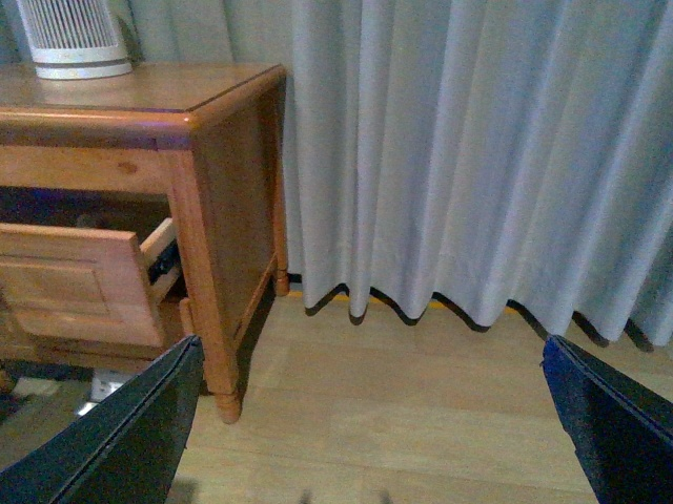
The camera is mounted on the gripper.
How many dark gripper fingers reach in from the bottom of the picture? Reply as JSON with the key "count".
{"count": 2}
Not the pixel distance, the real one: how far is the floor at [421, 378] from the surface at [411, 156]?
42.2 cm
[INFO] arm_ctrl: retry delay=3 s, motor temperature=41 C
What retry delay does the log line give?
The retry delay is 3 seconds.
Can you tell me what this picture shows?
A room with a brown wooden piece of furniture whose drawer is pulled open, next to a pale curtain, seen from behind two dark gripper fingers.
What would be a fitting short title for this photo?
Open drawer beside a curtain
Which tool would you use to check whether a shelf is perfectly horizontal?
A spirit level
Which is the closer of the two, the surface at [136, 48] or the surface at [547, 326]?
the surface at [136, 48]
